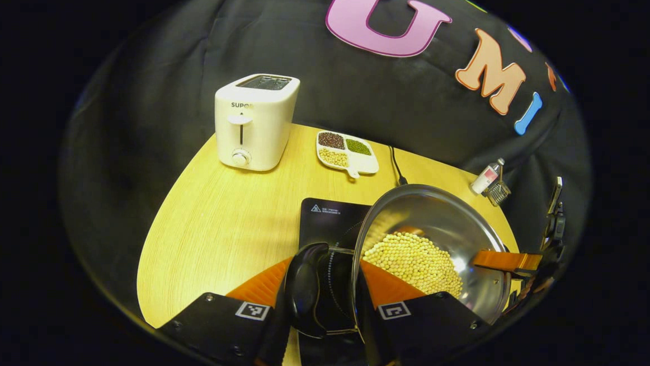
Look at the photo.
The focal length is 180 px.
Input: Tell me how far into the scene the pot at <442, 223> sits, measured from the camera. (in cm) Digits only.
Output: 19.9
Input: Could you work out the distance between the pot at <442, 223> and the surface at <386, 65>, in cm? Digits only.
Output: 41.6
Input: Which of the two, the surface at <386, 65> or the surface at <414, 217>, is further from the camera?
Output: surface at <386, 65>
